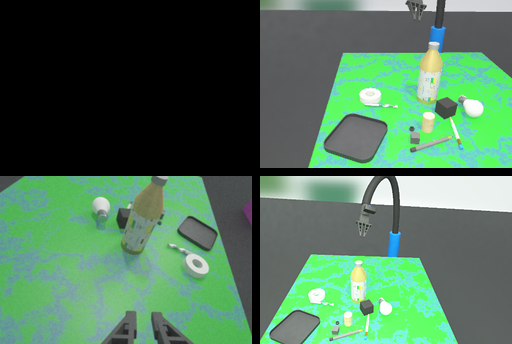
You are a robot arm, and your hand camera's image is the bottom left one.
**Question:** How far do the arm's fingertips sit from the block near (x=122, y=217), in cm? Write numbers in words.
**Answer:** Thirty-six centimetres.

**Question:** Project the fingertip-to-bottle vector onto the approach axis: how long is it, in cm? Write numbers in words.
**Answer:** Twenty-three centimetres.

**Question:** The roll of tape sideways from the fingers: how far, in cm? Write numbers in words.
**Answer:** Right: seventeen centimetres.

